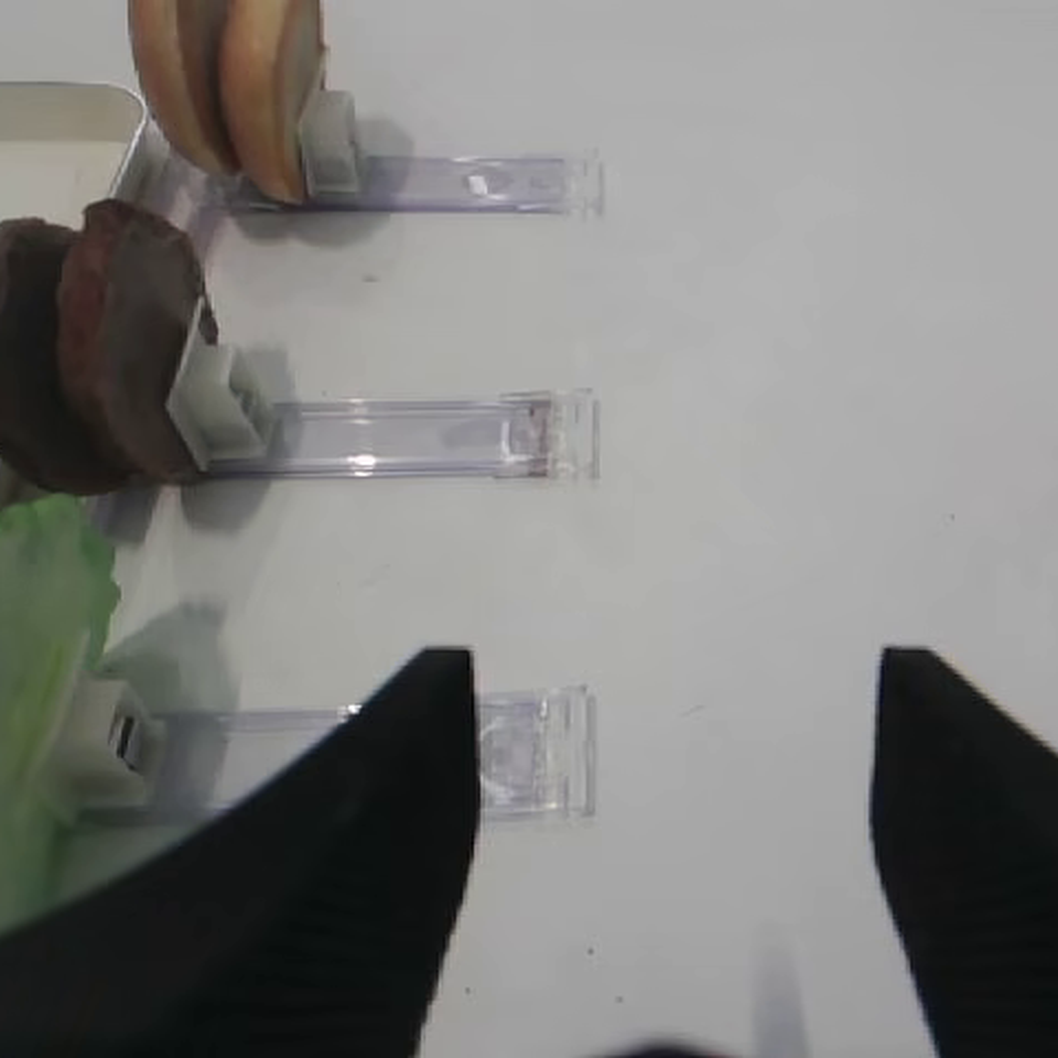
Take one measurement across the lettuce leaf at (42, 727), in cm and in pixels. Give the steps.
Actual span ≈ 11.0 cm
Opposite edges: (42, 499), (42, 904)
Span in the image = 904 - 499 = 405 px
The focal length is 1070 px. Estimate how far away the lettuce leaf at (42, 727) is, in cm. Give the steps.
Depth = focal length × actual span / span in the image = 1070 × 11.0 / 405 = 29.1 cm
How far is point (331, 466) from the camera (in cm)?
39.4
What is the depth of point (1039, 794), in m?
0.086
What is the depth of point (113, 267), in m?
0.323
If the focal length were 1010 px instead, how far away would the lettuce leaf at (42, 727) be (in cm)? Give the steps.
Depth = focal length × actual span / span in the image = 1010 × 11.0 / 405 = 27.4 cm
